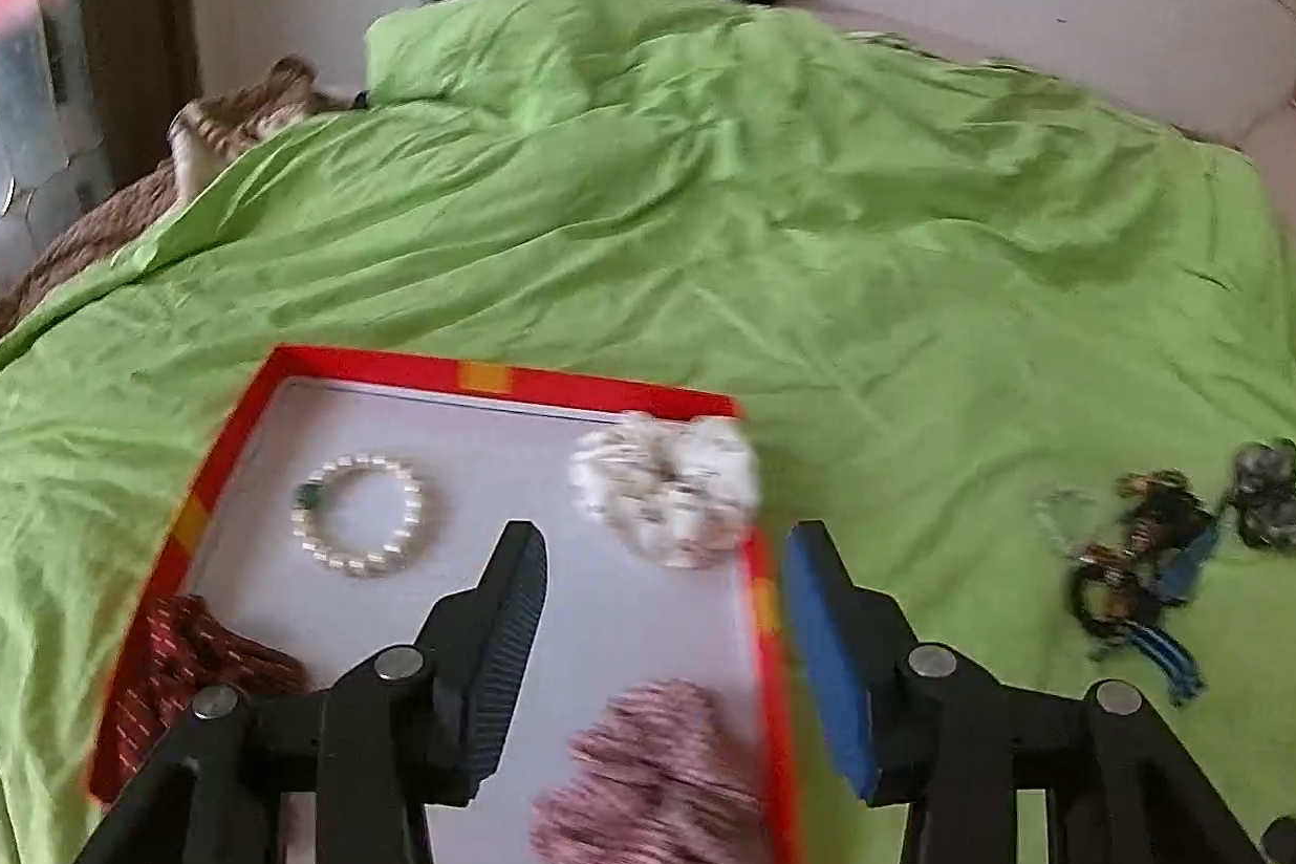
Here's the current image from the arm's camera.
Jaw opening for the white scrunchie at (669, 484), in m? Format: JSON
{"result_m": 0.085}
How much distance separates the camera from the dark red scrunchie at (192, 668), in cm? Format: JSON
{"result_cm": 17.4}
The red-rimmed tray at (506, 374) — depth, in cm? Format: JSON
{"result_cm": 34.1}
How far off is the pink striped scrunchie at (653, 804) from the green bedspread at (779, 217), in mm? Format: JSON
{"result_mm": 489}
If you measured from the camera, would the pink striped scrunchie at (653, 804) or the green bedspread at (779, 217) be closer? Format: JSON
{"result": "pink striped scrunchie"}
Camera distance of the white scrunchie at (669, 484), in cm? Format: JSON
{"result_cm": 29.4}
